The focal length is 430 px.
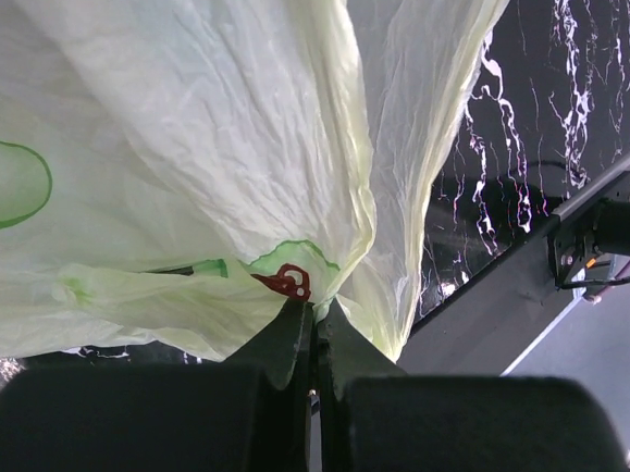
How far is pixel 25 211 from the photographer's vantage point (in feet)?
0.668

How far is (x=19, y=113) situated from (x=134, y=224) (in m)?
0.072

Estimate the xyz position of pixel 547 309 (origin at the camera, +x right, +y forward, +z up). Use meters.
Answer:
(0.269, 0.481, -0.085)

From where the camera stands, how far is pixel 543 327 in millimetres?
483

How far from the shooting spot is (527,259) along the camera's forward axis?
0.442m

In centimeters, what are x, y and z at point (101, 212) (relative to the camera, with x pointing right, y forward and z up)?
(-10.9, 21.7, 1.2)

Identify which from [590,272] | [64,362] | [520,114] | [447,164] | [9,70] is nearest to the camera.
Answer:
[64,362]

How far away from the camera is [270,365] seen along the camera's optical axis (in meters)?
0.078

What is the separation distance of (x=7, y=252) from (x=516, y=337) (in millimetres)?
455

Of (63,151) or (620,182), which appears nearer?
(63,151)

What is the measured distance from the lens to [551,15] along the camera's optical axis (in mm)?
407

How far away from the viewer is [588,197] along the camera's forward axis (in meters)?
0.491

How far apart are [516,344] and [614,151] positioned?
28.1 cm

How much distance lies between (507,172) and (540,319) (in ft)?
0.606

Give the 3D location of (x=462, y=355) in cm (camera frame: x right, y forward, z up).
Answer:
(14.3, 40.5, -11.5)

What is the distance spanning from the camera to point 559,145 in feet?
1.476

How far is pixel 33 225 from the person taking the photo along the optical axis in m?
0.207

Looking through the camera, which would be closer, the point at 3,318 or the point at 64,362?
the point at 64,362

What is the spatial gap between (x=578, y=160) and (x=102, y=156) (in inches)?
19.20

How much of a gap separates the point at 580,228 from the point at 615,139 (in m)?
0.138

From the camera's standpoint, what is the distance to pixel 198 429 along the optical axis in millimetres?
31

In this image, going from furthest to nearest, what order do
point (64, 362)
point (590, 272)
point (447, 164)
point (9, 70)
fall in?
point (590, 272) → point (447, 164) → point (9, 70) → point (64, 362)

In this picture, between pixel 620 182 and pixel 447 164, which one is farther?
pixel 620 182
